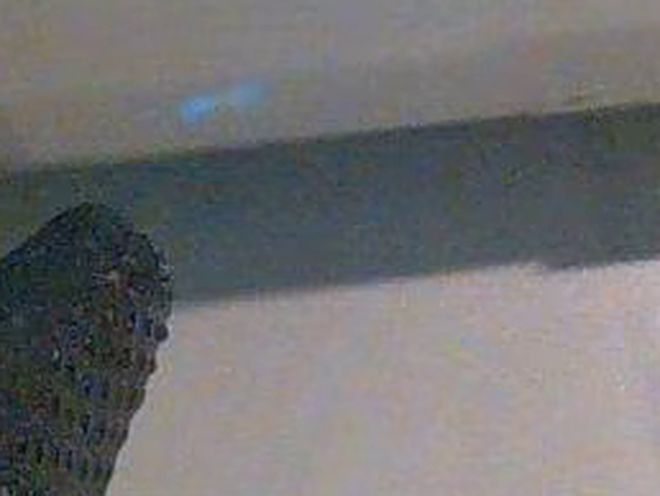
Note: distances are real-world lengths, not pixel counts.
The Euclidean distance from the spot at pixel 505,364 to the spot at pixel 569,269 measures 88 mm.
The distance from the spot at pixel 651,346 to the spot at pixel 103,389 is 714 mm.
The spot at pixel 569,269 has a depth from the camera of 766 mm.
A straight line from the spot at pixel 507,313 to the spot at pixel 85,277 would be 681 mm long.
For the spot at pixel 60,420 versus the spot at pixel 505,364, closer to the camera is the spot at pixel 60,420.
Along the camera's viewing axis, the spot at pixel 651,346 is 757 mm out.
